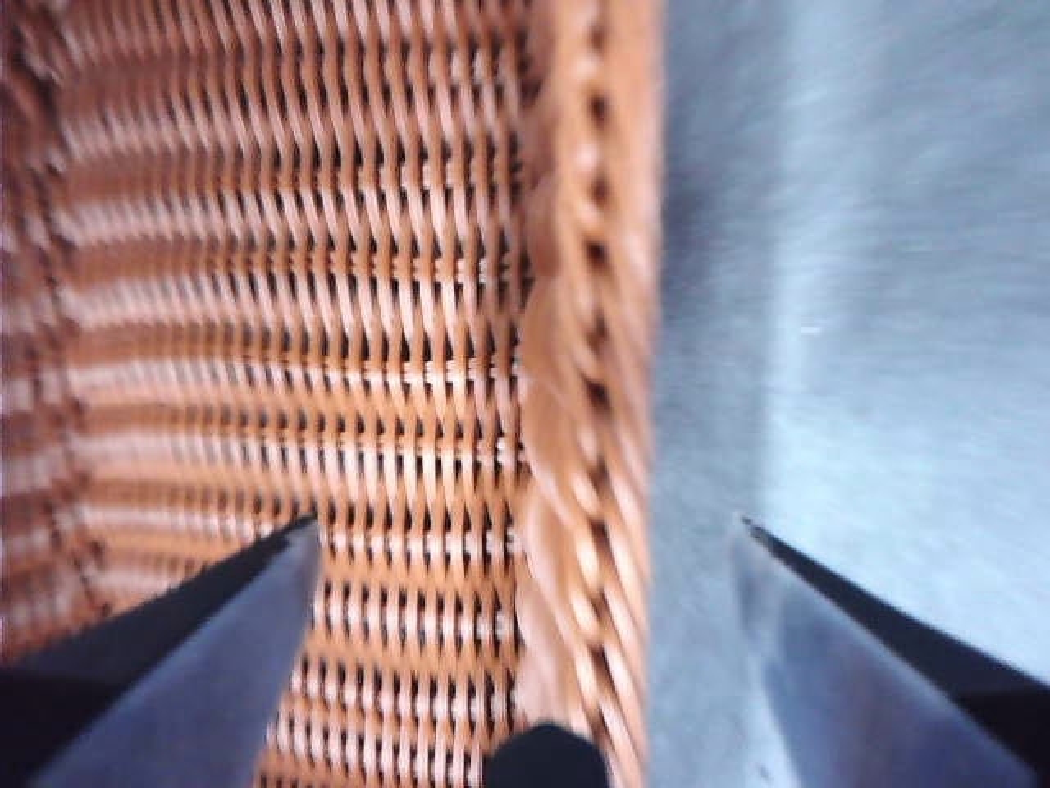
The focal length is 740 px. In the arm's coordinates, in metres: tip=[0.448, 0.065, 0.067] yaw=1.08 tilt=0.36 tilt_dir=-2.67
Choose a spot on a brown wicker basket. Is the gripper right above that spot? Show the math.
Brown wicker basket: at (330, 247)
Going straight down, the gripper lands at: (537, 534)
Gap right in the picture ~ -0.066 m
Gap up in the picture ~ 0.052 m
Picture right, in the arm's axes = (cos(yaw), sin(yaw)) = (cos(1.08), sin(1.08)) = (0.471, 0.882)
Picture up, in the arm's axes = (-sin(yaw), cos(yaw)) = (-0.882, 0.471)
Move = gap right * picture right + gap up * picture up = -0.066 * (0.471, 0.882) + 0.052 * (-0.882, 0.471) = (-0.077, -0.034) m
Target = tip + move = (0.448, 0.065) + (-0.077, -0.034) = (0.371, 0.031) m
Length of the move = sqrt((-0.077)**2 + (-0.034)**2) = 0.084 m
Lined up (within 0.02 m)? 0.084 >= 0.02, so no
